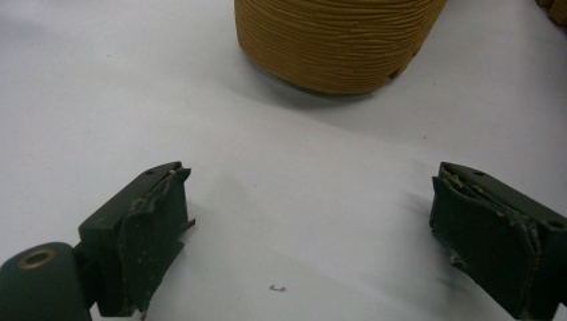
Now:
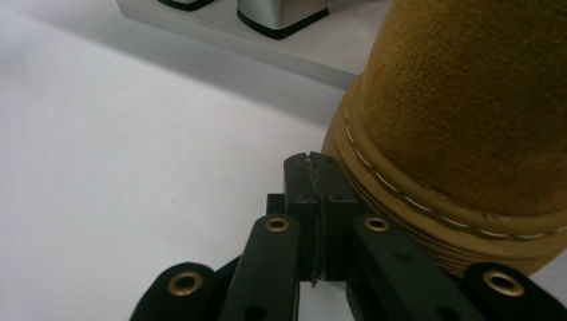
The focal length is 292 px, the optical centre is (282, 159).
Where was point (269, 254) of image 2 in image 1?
on the gripper
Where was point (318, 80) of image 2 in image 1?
out of view
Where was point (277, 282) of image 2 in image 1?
on the gripper
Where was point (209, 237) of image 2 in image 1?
[144, 78]
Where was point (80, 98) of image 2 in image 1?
out of view
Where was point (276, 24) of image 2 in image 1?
out of view
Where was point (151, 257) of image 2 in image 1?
[89, 94]
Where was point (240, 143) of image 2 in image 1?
[174, 13]
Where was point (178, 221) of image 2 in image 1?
[115, 69]
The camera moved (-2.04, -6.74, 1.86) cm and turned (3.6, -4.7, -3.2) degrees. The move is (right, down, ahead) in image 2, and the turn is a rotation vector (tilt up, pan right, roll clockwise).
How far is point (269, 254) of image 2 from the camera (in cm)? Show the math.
In image 1: it moves with the camera, so can't triangulate
Depth ≈ 6.0 cm
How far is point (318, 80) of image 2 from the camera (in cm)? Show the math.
In image 1: out of view, so can't triangulate
Depth ≈ 18.2 cm
